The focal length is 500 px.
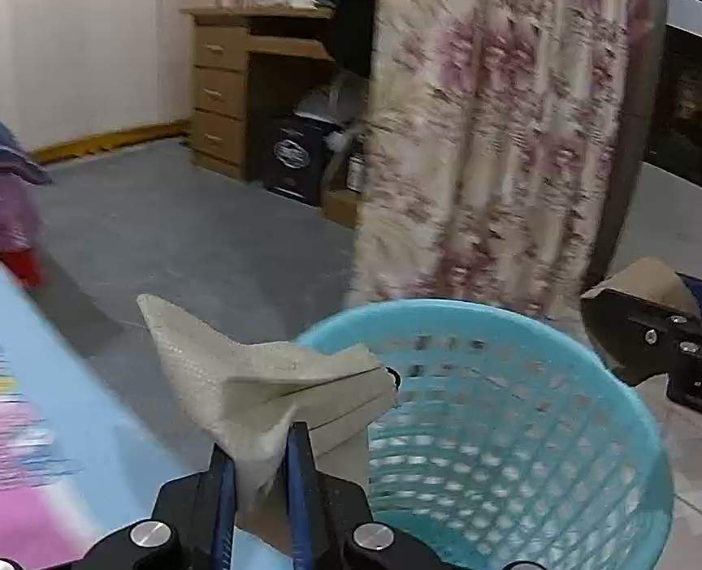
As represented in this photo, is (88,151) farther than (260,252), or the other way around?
(88,151)

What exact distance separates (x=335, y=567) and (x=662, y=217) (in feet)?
4.95

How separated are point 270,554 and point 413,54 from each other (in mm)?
641

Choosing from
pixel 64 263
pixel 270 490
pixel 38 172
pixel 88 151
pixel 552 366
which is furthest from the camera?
pixel 88 151

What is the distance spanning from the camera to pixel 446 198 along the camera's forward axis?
2.436 feet

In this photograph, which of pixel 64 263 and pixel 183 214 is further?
pixel 183 214

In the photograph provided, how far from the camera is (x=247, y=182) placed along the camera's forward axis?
80.76 inches

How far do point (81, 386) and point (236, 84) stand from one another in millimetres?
1844

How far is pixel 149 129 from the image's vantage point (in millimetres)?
2481

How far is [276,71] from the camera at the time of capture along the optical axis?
1.88m

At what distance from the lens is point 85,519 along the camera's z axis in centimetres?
18.8

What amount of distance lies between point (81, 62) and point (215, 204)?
45.09 inches

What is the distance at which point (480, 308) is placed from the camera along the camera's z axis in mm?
366

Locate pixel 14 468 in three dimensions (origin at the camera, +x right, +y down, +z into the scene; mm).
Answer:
(-166, 92, 198)

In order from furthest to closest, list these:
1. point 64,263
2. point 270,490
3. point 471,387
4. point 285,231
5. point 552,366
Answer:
point 285,231 → point 64,263 → point 471,387 → point 552,366 → point 270,490

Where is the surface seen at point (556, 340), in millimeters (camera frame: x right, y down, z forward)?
(152, 38, 346)

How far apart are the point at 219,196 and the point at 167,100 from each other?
1.03m

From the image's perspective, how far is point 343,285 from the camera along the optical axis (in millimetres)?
1409

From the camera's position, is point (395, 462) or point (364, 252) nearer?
point (395, 462)

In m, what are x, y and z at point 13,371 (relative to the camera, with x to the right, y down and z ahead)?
(-0.207, 0.052, 0.257)

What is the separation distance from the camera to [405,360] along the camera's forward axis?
0.37 m

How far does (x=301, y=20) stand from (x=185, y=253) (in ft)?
3.06

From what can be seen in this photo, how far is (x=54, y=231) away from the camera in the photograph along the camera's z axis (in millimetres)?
1504
